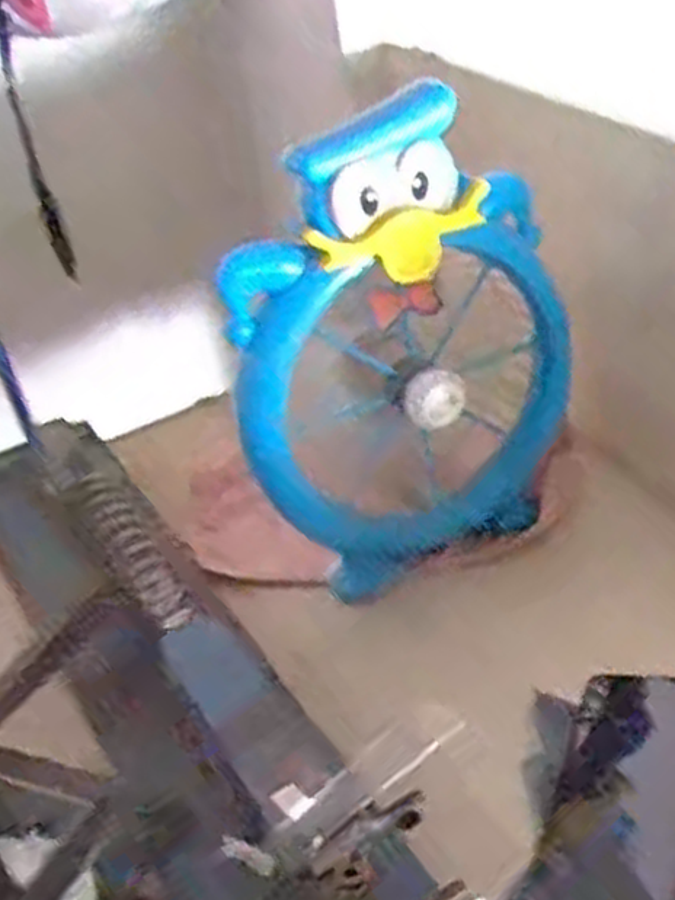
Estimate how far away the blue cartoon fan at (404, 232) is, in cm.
69.8
